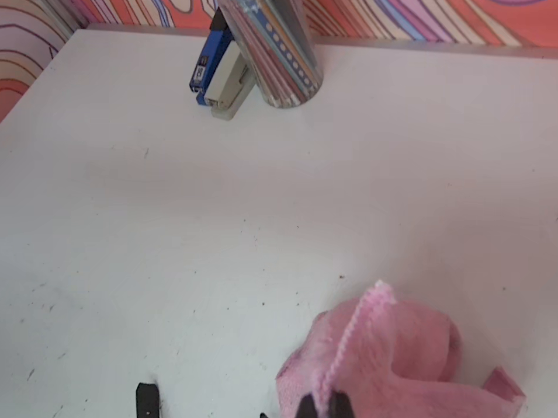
From where this photo was taken, how far away is the spot at <126, 220>, in m?
0.502 m
How far is the spot at <519, 191> from where the picture was taken, in m?
0.353 m
the depth at the spot at <503, 314>, in m?
0.310 m
Guess how far the spot at <286, 41> is from the lens. (Unit: m)
0.429 m
